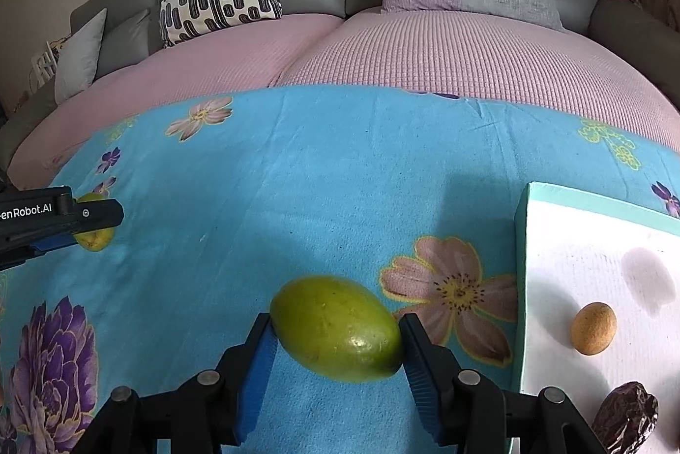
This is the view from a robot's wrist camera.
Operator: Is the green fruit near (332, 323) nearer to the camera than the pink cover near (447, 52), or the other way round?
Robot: the green fruit
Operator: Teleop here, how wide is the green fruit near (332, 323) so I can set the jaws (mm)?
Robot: approximately 35 mm
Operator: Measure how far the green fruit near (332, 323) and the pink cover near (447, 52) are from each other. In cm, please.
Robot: approximately 38.2 cm
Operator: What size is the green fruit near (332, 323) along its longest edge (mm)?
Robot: approximately 52 mm
